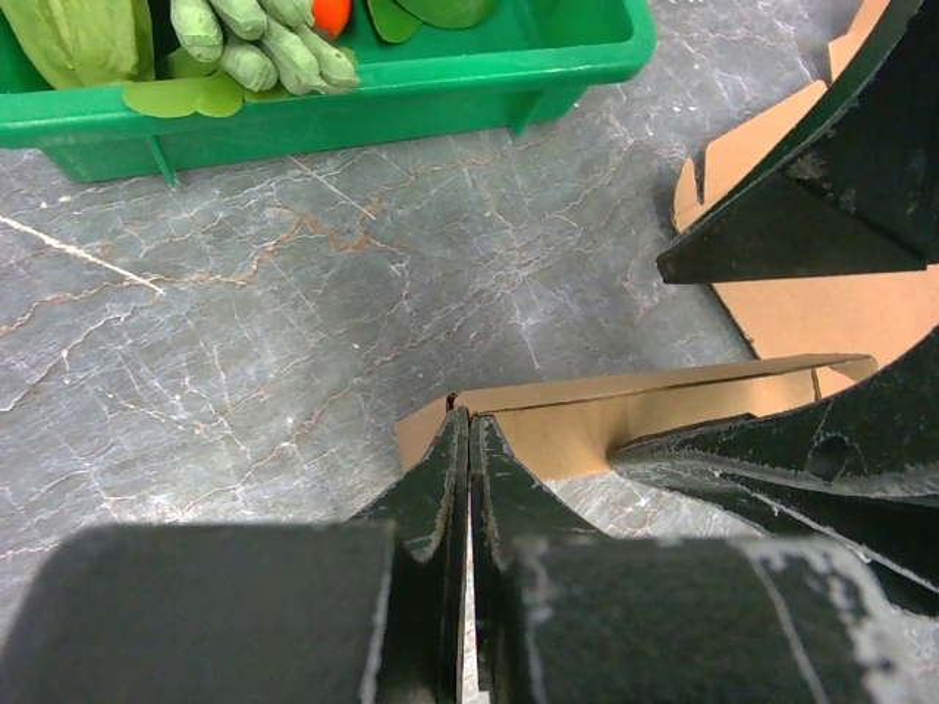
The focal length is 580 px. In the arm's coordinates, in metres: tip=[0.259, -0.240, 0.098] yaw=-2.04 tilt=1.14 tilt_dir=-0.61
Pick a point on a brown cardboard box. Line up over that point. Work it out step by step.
Brown cardboard box: pixel (562, 426)
Going straight down, the gripper lands at: (410, 455)
Error right in the picture ≈ 0.026 m
Error up in the picture ≈ 0.001 m
Picture right, in the arm's axes = (cos(yaw), sin(yaw)) = (cos(-2.04), sin(-2.04)) = (-0.452, -0.892)
Picture up, in the arm's axes = (-sin(yaw), cos(yaw)) = (0.892, -0.452)
Move = error right × picture right + error up × picture up = 0.026 × (-0.452, -0.892) + 0.001 × (0.892, -0.452) = (-0.011, -0.024) m
Goal = tip + move = (0.259, -0.240) + (-0.011, -0.024) = (0.248, -0.264) m
Distance to move = √((-0.011)² + (-0.024)²) = 0.026 m
Lined up before moving (within 0.02 m)? 0.026 ≥ 0.02, so no
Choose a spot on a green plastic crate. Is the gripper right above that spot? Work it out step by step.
Green plastic crate: pixel (514, 72)
Going straight down, the gripper lands at: (410, 455)
Error right in the picture ≈ 0.024 m
Error up in the picture ≈ 0.134 m
Picture right, in the arm's axes = (cos(yaw), sin(yaw)) = (cos(-2.04), sin(-2.04)) = (-0.452, -0.892)
Picture up, in the arm's axes = (-sin(yaw), cos(yaw)) = (0.892, -0.452)
Move = error right × picture right + error up × picture up = 0.024 × (-0.452, -0.892) + 0.134 × (0.892, -0.452) = (0.109, -0.082) m
Goal = tip + move = (0.259, -0.240) + (0.109, -0.082) = (0.368, -0.322) m
Distance to move = √(0.109² + (-0.082)²) = 0.136 m
Lined up (within 0.02 m)? 0.136 ≥ 0.02, so no
